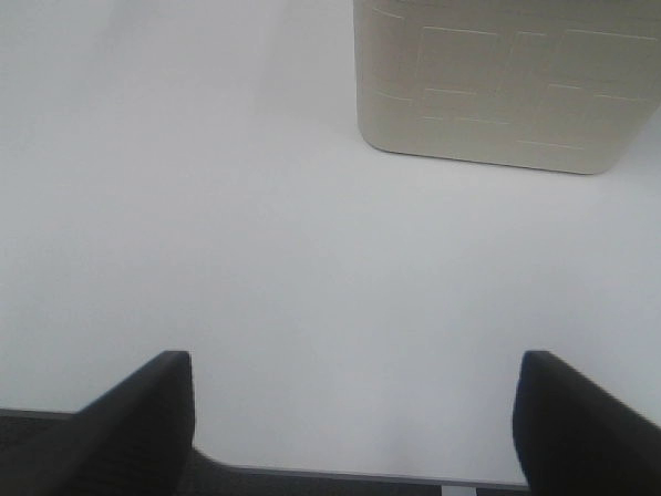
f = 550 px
side shift to align with the beige basket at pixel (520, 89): 9.7 cm right.
remaining stroke from the gripper tips to the beige basket: 21.7 cm.
Tool tip up/down in camera frame to the beige basket: Up.
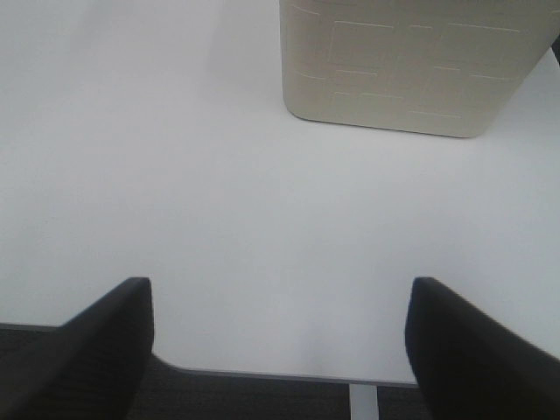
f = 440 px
side shift to align with the beige basket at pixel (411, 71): 9.7 cm right.
remaining stroke from the gripper tips to the beige basket: 21.8 cm.
Tool tip up/down in camera frame to the beige basket: Up.
